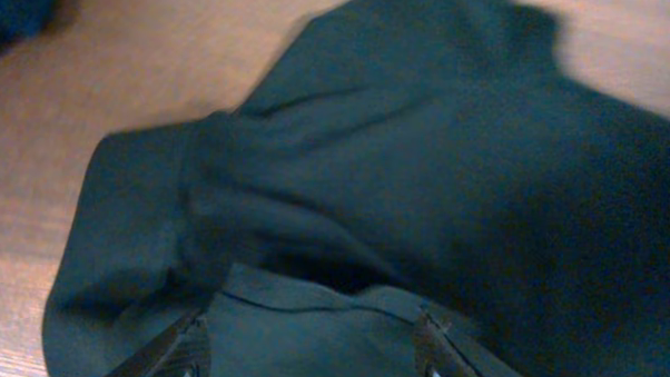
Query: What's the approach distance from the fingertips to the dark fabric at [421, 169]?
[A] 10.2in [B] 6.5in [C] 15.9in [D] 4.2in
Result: B
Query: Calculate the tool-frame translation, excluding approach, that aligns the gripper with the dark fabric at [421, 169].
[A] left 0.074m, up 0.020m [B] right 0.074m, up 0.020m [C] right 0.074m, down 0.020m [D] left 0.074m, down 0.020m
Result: C
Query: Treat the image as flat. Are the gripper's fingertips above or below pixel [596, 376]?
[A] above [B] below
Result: A
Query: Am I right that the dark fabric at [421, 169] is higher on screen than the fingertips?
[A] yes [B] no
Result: A
